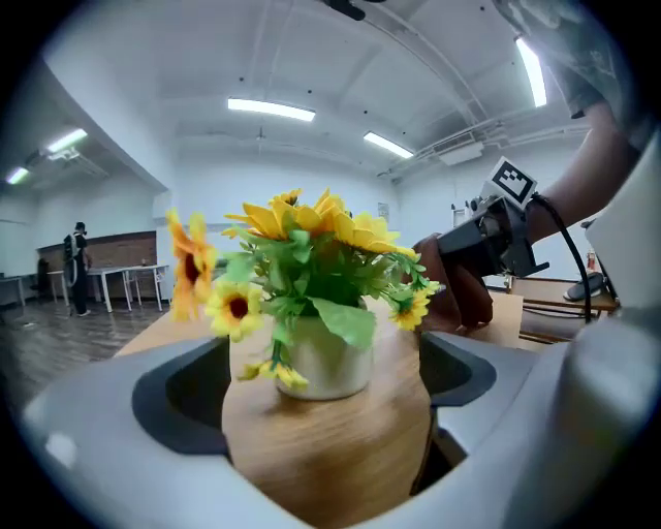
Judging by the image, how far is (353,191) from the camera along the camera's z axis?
3.754 metres

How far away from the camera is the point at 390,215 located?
4.399 meters

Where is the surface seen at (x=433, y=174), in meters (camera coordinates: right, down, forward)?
(2.710, -2.279, 3.344)

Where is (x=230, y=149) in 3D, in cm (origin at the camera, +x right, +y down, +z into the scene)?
(-197.8, -223.0, 240.6)

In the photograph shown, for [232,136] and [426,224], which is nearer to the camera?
[232,136]

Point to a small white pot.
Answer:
(328,361)

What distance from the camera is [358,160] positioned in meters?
3.373

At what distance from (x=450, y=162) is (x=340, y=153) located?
2525 mm

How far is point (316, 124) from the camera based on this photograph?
235.9 cm

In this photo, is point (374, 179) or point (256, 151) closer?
point (256, 151)

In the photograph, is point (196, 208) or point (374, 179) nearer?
point (196, 208)

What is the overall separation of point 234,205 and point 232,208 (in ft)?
0.237

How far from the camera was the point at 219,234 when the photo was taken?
8.542ft

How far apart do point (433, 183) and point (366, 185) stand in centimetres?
180.0

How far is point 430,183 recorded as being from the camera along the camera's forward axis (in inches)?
136.81

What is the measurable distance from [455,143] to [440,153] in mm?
397

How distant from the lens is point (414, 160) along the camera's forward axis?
10.406ft

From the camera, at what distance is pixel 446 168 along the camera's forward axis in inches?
118.01
